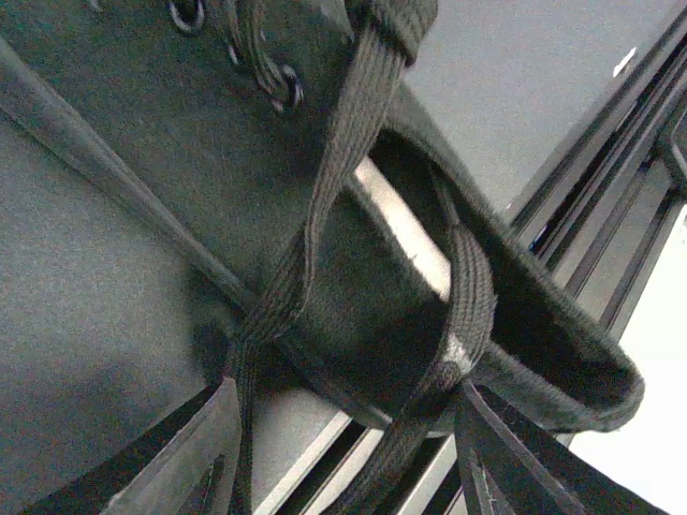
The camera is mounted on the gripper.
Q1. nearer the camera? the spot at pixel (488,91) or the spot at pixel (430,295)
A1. The spot at pixel (430,295)

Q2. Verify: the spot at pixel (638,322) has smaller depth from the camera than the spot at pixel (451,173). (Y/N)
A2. N

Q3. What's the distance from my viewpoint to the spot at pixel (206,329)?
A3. About 12.3 centimeters

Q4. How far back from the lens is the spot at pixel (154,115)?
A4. About 9.4 centimeters

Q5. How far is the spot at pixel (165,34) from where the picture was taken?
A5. About 9.1 centimeters

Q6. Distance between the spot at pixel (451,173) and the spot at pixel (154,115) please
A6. About 6.9 centimeters

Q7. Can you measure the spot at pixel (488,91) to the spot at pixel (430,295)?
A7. About 14.9 centimeters

